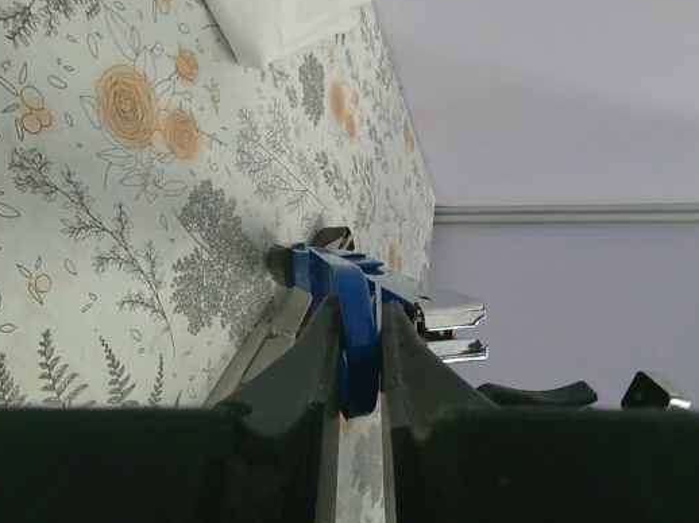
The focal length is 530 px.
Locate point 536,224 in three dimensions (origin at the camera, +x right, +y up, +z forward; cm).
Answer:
(36.1, 7.2, 99.5)

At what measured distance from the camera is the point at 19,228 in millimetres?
201

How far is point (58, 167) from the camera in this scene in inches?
8.54

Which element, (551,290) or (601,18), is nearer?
(601,18)

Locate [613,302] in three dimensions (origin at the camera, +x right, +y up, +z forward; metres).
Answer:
(0.463, -0.072, 0.899)

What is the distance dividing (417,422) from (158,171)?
9.41 inches

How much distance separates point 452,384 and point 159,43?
25.4 cm

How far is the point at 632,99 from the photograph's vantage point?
684 mm

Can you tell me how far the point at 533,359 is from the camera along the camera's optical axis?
903mm

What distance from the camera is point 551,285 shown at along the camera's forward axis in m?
0.944

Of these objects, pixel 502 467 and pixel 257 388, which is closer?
pixel 502 467

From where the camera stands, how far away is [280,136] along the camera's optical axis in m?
0.399

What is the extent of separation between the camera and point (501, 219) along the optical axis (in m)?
1.007

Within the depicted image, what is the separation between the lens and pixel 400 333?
0.117 metres

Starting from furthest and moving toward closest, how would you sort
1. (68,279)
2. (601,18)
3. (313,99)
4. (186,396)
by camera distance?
1. (601,18)
2. (313,99)
3. (186,396)
4. (68,279)

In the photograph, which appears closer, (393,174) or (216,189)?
(216,189)

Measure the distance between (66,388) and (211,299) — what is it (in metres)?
0.106

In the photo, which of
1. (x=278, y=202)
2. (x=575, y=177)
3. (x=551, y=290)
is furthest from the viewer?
(x=551, y=290)

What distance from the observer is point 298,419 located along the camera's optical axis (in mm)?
71

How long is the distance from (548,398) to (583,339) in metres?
0.512

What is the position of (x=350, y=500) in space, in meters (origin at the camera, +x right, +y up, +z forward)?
(0.001, -0.256, 0.567)

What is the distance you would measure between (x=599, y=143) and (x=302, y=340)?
0.802m

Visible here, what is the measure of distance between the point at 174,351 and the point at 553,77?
23.85 inches
